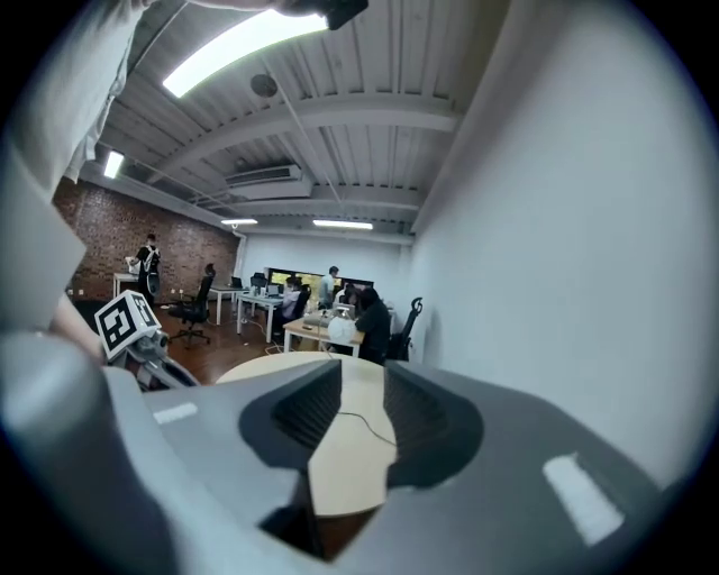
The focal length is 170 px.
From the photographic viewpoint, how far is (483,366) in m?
0.735

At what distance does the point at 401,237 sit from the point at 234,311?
4838 millimetres

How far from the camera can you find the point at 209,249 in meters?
4.100

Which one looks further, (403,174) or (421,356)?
(403,174)

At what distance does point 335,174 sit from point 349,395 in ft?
9.847

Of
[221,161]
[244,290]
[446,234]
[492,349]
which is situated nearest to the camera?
[492,349]

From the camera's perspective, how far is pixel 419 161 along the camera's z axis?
6.502 ft

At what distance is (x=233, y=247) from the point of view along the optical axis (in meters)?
4.863

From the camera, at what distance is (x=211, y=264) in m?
2.106

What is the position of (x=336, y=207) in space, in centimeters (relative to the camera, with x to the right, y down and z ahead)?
(-56.5, -169.9, 374.0)

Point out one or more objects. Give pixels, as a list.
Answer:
- brick wall [169, 253]
- white beamed ceiling [336, 113]

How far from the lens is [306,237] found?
4669mm

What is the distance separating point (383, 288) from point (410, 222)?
5.855ft

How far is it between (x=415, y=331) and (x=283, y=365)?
6.821 ft

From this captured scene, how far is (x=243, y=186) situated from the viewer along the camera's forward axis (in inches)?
91.32

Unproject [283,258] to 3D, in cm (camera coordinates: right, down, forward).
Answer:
(-228.7, -62.8, 474.4)

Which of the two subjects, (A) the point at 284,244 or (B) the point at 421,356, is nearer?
(B) the point at 421,356

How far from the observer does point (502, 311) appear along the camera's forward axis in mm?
687
